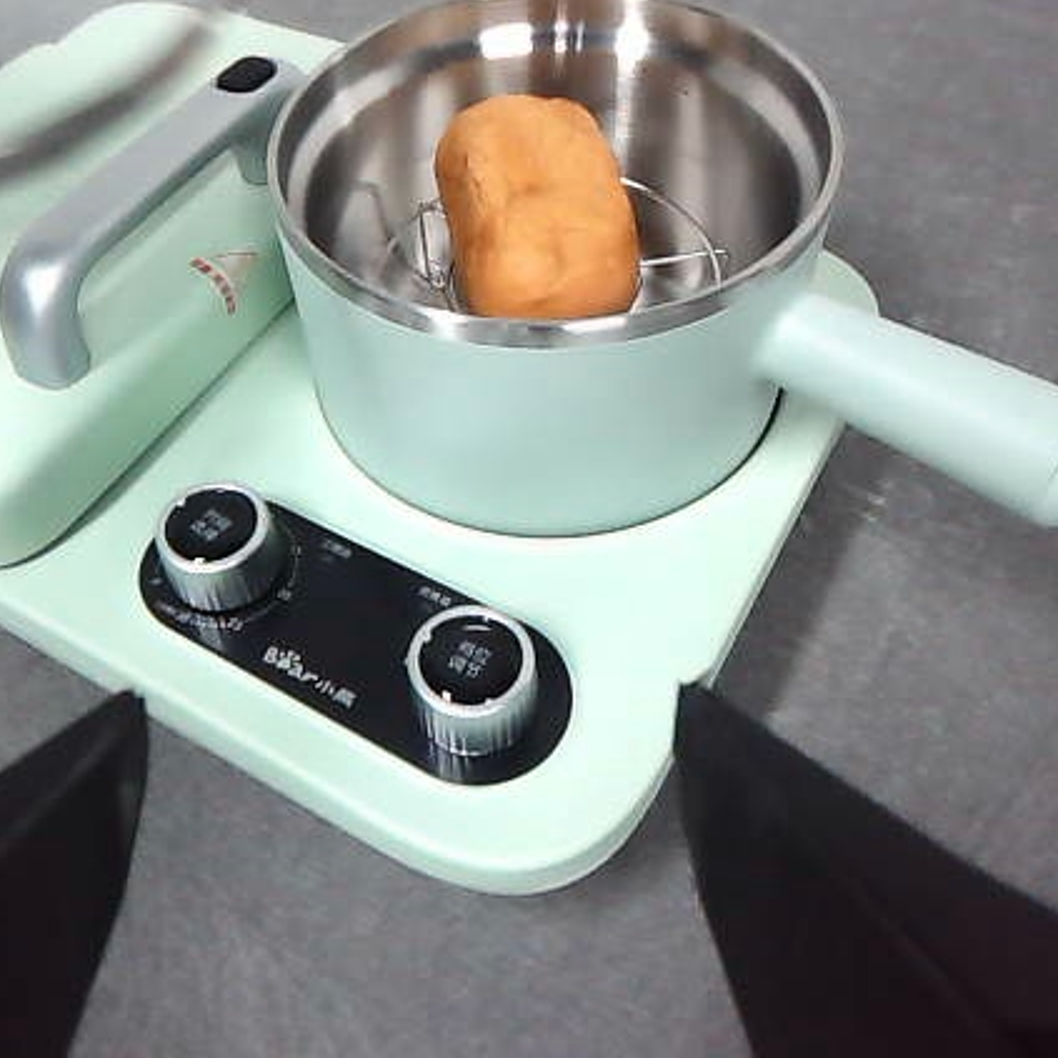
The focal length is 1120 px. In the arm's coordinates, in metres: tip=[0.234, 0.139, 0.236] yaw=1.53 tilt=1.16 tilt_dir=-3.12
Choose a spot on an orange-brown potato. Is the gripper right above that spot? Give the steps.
Orange-brown potato: pixel (536, 203)
Where the gripper would land: below the image
Offset right in the image ≈ 0.025 m
Offset up in the image ≈ 0.198 m
Image right, in the arm's axes = (cos(yaw), sin(yaw)) = (cos(1.53), sin(1.53)) = (0.041, 0.999)
Image up, in the arm's axes = (-sin(yaw), cos(yaw)) = (-0.999, 0.041)
Move = offset right × image right + offset up × image up = 0.025 × (0.041, 0.999) + 0.198 × (-0.999, 0.041) = (-0.197, 0.033) m
New position = tip + move = (0.234, 0.139) + (-0.197, 0.033) = (0.037, 0.172) m
Distance to move = √((-0.197)² + 0.033²) = 0.200 m
Lined up (within 0.02 m)? 0.200 ≥ 0.02, so no
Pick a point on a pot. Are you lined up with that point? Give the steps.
Pot: pixel (564, 393)
Where the gripper would land: below the image
Offset right in the image ≈ 0.027 m
Offset up in the image ≈ 0.146 m
Image right, in the arm's axes = (cos(yaw), sin(yaw)) = (cos(1.53), sin(1.53)) = (0.041, 0.999)
Image up, in the arm's axes = (-sin(yaw), cos(yaw)) = (-0.999, 0.041)
Move = offset right × image right + offset up × image up = 0.027 × (0.041, 0.999) + 0.146 × (-0.999, 0.041) = (-0.145, 0.033) m
New position = tip + move = (0.234, 0.139) + (-0.145, 0.033) = (0.089, 0.172) m
Distance to move = √((-0.145)² + 0.033²) = 0.149 m
Lined up (within 0.02 m)? 0.149 ≥ 0.02, so no
